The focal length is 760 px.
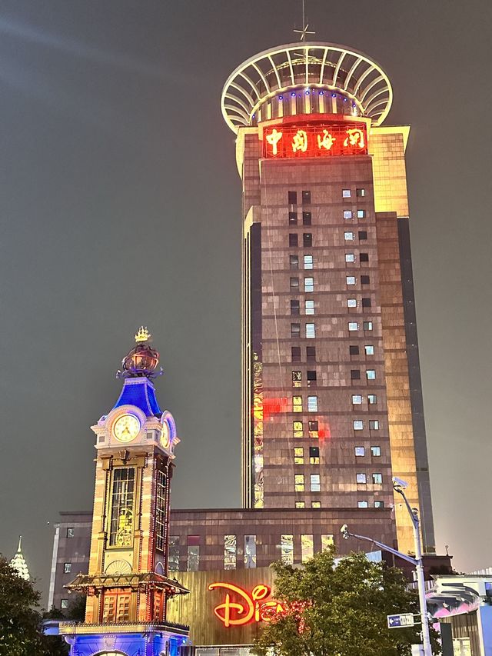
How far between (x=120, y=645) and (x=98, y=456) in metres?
15.8

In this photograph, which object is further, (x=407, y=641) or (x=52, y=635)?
(x=52, y=635)

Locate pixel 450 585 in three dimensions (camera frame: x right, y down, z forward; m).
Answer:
(18.51, 23.27, 68.56)

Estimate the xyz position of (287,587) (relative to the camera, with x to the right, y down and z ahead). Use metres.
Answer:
(3.10, 19.55, 57.25)

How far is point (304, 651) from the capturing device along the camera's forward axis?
181 ft

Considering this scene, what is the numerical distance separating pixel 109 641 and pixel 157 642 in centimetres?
389

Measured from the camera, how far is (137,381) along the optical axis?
7150cm

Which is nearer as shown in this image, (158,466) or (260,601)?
(158,466)

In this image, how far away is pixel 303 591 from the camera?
2215 inches

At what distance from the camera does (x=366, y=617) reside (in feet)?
177

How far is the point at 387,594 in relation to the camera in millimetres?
58875

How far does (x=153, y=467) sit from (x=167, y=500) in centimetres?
416

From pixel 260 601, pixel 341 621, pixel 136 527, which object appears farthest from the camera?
pixel 260 601

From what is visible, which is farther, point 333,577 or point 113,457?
point 113,457

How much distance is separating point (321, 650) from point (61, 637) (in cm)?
2950

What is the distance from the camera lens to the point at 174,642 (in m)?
64.8

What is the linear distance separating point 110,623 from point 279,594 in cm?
1399

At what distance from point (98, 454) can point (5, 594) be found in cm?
1434

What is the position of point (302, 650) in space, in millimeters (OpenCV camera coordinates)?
(4105, 23401, 55125)

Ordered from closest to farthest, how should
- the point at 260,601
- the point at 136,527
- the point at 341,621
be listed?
the point at 341,621
the point at 136,527
the point at 260,601

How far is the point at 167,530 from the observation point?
6725 centimetres

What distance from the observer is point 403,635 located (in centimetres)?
5797

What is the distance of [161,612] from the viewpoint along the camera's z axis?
63.8m
